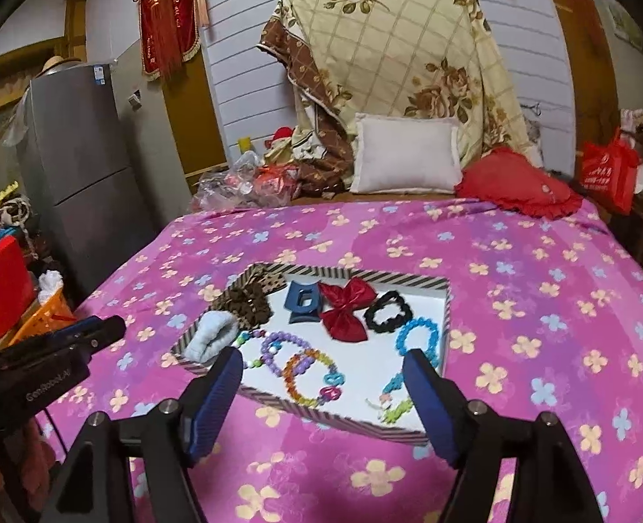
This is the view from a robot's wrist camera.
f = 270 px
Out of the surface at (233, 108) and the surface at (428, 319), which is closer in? the surface at (428, 319)
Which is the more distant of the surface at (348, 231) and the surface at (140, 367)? the surface at (348, 231)
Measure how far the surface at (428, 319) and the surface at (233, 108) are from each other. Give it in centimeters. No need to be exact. 134 cm
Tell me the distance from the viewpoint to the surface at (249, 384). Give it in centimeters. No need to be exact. 29 cm
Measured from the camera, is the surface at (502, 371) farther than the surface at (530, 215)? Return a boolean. false
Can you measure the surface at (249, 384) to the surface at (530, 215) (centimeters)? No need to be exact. 73 cm
